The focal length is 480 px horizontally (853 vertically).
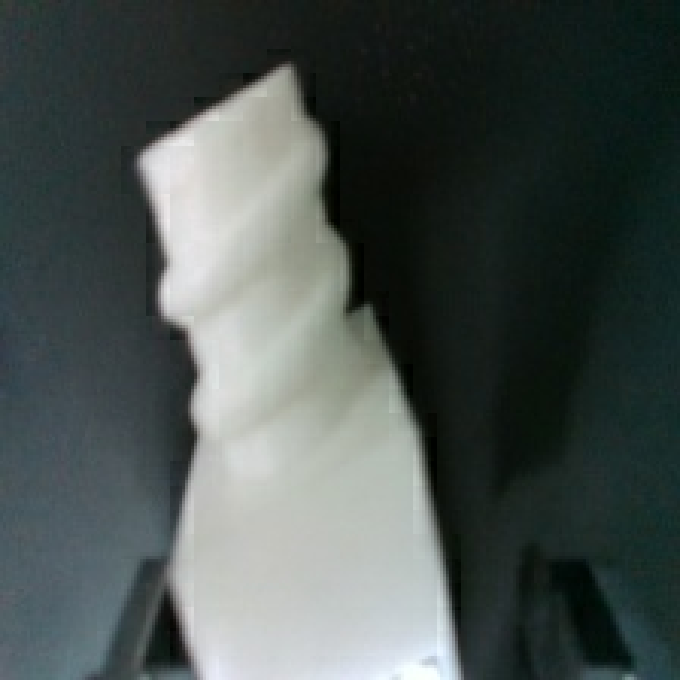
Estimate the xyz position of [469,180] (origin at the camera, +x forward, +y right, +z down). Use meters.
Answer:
(0.083, 0.022, -0.015)

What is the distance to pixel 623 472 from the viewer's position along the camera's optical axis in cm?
9.7

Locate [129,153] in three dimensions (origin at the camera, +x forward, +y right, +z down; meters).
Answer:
(0.076, -0.034, -0.016)

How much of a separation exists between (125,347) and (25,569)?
0.03 metres

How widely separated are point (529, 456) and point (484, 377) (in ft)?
0.05

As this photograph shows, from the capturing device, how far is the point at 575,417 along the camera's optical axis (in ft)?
0.31

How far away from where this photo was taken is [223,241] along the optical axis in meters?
0.06

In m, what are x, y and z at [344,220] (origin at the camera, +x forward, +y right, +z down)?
(0.082, 0.000, -0.011)

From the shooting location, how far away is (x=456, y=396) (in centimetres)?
9.0

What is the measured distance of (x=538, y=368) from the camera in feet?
0.30

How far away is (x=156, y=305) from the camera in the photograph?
81 millimetres

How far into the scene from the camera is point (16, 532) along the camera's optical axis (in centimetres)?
8.4

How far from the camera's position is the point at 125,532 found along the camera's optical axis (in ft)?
0.28

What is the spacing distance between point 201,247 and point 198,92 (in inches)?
0.79

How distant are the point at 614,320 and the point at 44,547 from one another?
0.11m

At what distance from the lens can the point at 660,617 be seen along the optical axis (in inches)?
4.15

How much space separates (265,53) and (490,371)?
51 millimetres

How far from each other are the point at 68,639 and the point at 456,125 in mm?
88
